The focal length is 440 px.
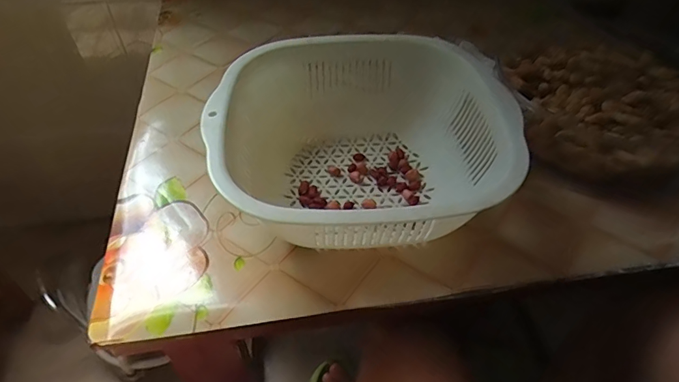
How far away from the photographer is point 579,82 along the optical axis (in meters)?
0.531

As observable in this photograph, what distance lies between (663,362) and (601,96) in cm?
29.2

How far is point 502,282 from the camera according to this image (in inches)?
15.61

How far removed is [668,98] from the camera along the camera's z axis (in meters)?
0.504

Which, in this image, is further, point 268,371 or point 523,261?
point 268,371

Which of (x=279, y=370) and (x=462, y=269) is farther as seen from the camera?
(x=279, y=370)

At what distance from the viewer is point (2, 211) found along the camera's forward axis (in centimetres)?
103.7

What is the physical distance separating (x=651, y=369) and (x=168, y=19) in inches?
31.49

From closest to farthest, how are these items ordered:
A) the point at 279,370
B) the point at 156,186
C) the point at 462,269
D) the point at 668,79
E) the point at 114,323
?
the point at 114,323
the point at 462,269
the point at 156,186
the point at 668,79
the point at 279,370

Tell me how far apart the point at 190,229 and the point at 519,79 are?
415mm

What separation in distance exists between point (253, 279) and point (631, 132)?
41.2 cm

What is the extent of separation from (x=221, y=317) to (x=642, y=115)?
0.483 metres

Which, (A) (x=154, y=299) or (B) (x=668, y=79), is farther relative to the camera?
(B) (x=668, y=79)

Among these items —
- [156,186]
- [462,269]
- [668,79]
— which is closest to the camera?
[462,269]

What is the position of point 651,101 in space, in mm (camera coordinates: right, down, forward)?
(354, -102, 504)

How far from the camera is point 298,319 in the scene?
373 millimetres

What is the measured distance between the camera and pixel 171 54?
634 millimetres

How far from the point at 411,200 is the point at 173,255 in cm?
23.7

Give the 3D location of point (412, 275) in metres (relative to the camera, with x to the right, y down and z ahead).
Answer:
(0.066, 0.077, 0.403)

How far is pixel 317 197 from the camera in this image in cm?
45.4

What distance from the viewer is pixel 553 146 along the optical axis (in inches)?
18.57

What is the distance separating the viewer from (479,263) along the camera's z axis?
40.4 centimetres

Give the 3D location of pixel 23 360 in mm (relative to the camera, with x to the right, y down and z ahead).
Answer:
(-682, 364, 957)
